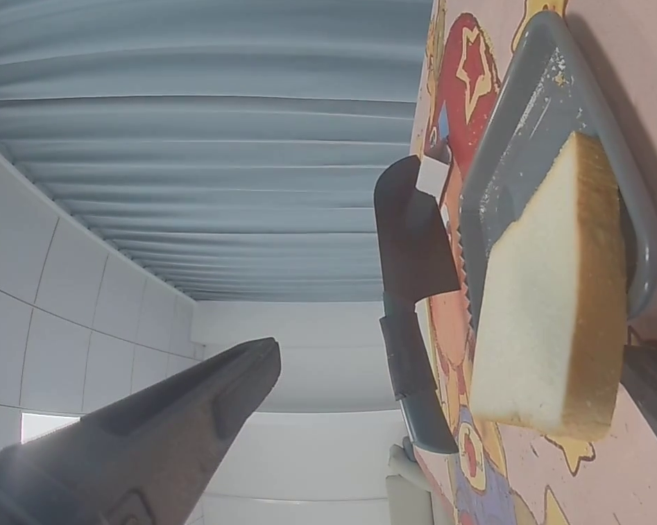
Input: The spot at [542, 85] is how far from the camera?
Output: Roughly 0.11 m
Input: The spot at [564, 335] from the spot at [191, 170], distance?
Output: Roughly 1.83 m
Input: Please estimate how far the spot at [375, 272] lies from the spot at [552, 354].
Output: Roughly 3.03 m
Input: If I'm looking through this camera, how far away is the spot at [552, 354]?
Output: Roughly 0.08 m
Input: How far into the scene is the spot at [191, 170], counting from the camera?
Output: Roughly 1.71 m
